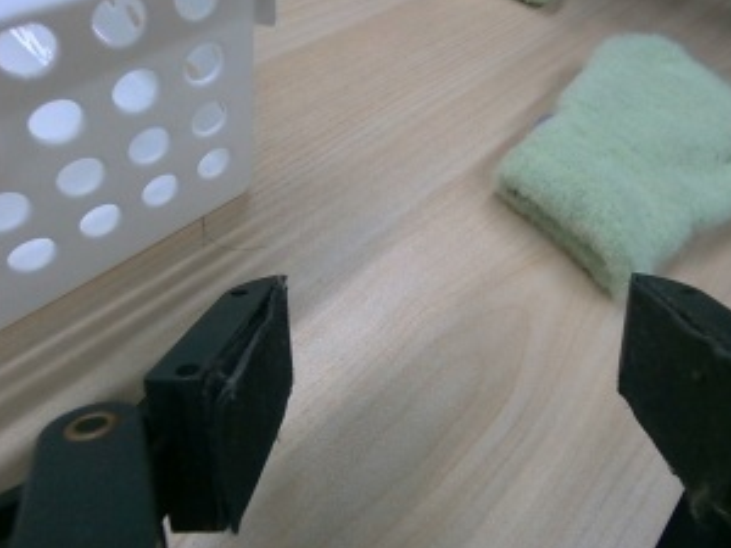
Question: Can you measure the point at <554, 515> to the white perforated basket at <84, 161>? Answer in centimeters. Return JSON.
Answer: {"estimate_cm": 12.9}

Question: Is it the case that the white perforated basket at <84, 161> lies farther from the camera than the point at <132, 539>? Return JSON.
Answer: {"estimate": true}

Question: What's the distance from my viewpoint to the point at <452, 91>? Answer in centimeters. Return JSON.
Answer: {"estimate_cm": 20.2}

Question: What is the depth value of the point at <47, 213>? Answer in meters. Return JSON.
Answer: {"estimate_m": 0.113}

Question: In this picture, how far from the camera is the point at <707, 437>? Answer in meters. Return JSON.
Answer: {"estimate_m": 0.069}

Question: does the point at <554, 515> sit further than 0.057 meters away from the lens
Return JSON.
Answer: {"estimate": true}

